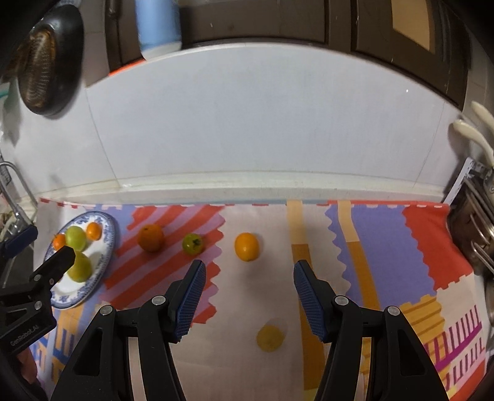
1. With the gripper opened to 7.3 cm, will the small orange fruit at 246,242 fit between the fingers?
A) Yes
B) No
A
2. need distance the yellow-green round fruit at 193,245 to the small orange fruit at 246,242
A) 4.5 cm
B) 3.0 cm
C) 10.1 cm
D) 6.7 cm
D
